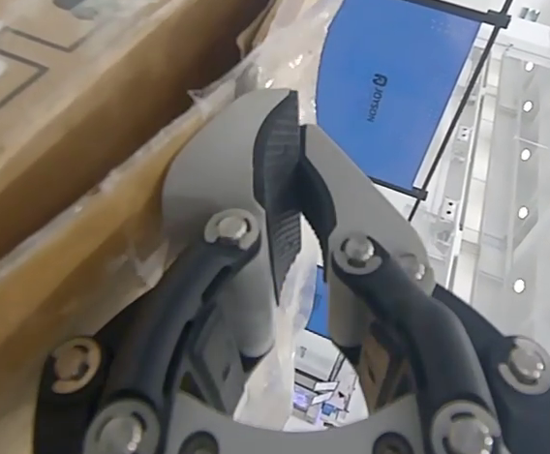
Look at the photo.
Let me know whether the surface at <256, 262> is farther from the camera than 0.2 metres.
nope
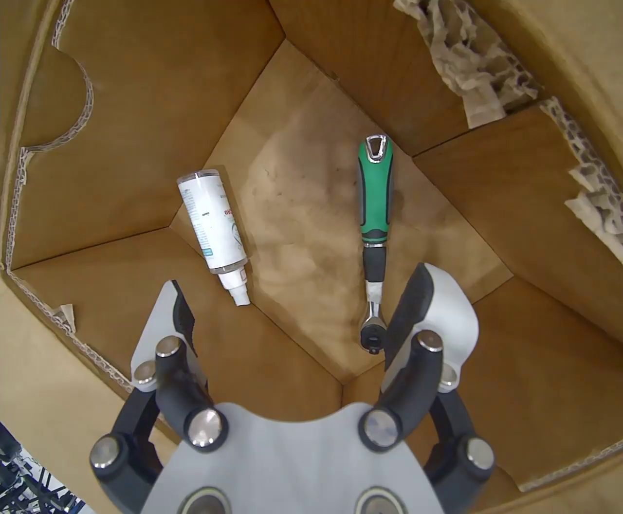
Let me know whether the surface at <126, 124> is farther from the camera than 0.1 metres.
yep
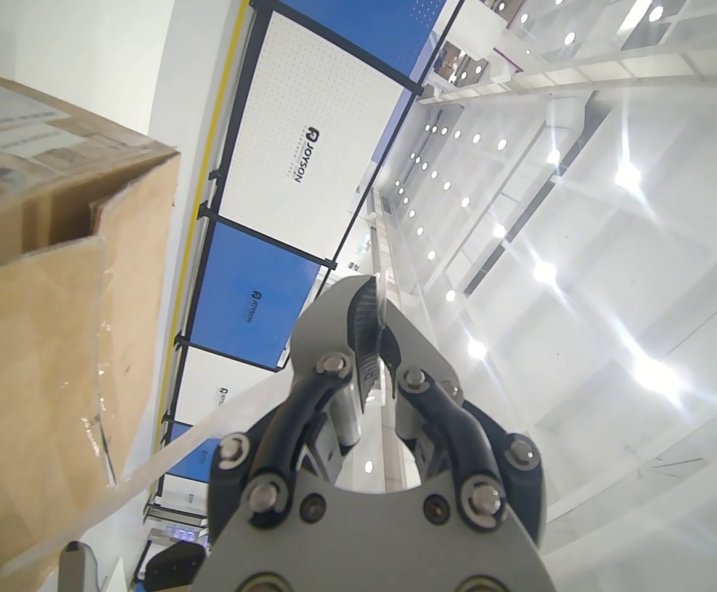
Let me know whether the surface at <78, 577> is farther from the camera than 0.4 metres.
nope
